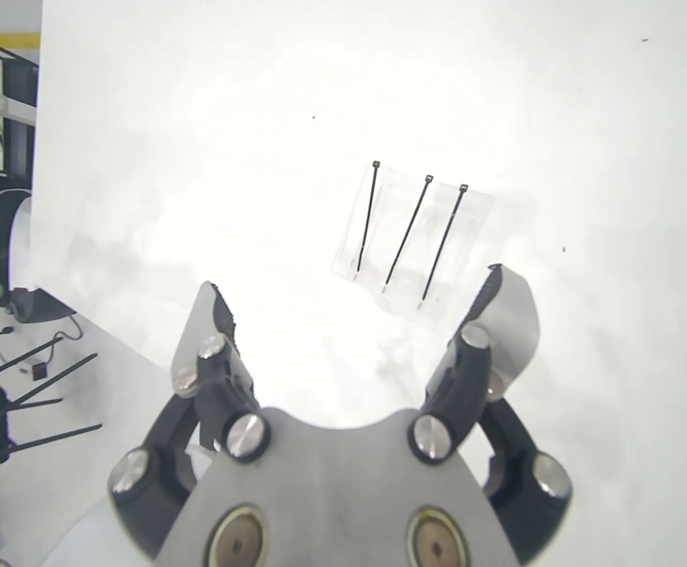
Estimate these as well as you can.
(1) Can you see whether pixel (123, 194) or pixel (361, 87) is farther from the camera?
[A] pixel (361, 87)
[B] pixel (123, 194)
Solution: B
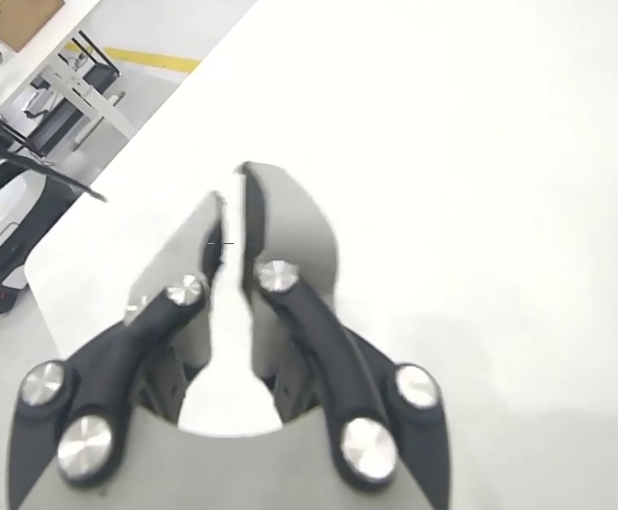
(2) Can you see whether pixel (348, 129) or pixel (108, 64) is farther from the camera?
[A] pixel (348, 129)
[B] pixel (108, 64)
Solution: B
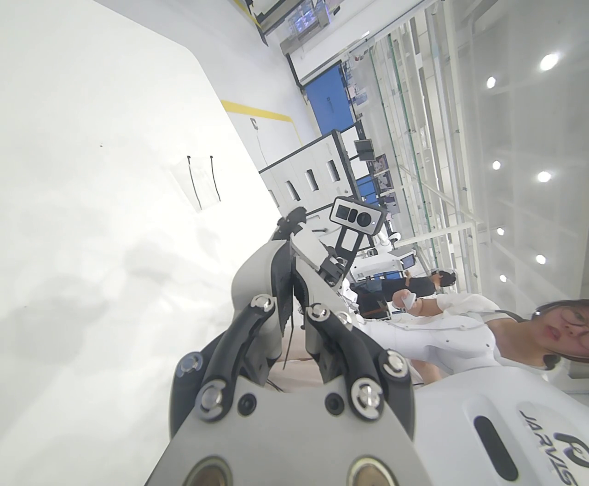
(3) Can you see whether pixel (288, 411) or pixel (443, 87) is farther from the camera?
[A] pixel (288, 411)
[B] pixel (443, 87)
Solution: B
